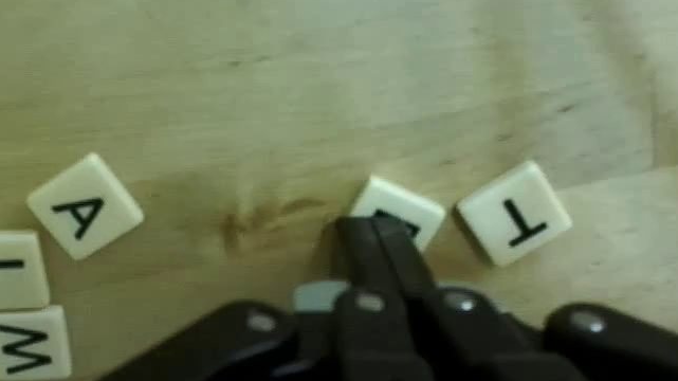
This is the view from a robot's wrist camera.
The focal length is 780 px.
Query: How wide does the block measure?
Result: Somewhere near 2.0 centimetres.
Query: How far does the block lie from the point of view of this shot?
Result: Maybe 16.8 centimetres.
